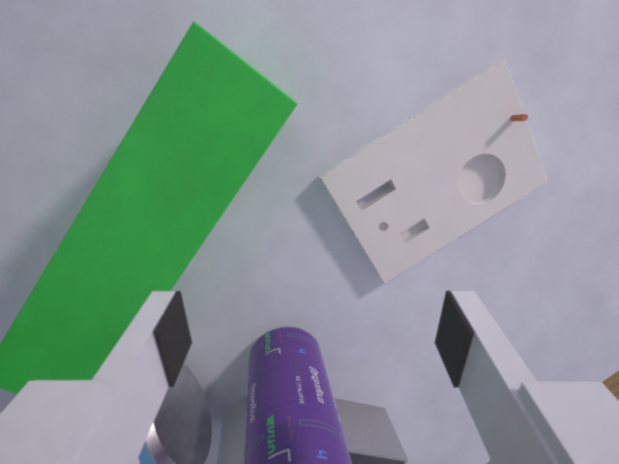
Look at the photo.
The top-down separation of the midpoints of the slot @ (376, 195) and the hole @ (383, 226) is 22 millimeters.
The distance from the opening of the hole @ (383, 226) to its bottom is 3 millimeters.
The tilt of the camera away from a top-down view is 19 degrees.
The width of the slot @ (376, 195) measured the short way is 8 millimeters.
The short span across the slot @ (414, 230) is 8 millimeters.
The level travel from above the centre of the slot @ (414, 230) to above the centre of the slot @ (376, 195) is 38 millimeters.
